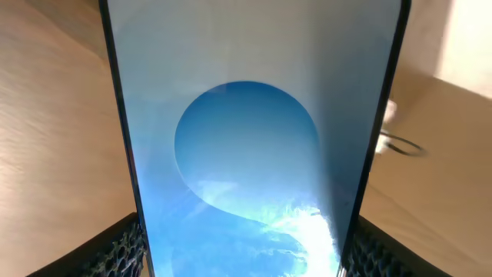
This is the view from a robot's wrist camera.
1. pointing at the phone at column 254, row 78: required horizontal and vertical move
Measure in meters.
0.00 m to the right; 0.06 m up.
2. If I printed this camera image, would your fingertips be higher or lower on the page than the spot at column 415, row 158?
Lower.
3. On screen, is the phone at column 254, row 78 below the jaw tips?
No.
